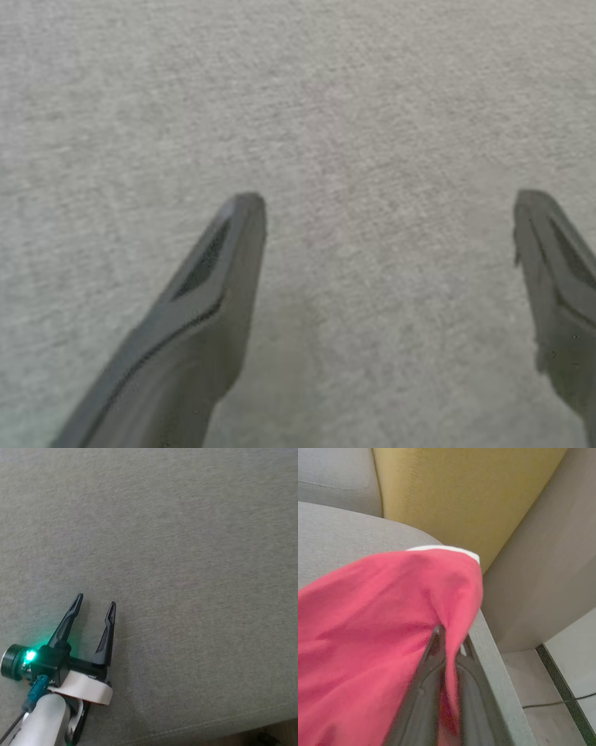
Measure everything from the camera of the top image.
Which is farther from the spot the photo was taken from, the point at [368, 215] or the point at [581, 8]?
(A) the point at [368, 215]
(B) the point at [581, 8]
(B) the point at [581, 8]

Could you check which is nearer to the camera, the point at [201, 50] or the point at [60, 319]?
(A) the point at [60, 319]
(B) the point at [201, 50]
(A) the point at [60, 319]

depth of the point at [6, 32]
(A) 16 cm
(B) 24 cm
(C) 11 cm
(A) 16 cm

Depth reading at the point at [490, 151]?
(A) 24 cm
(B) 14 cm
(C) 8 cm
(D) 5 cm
(B) 14 cm

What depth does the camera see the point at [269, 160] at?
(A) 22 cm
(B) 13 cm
(B) 13 cm

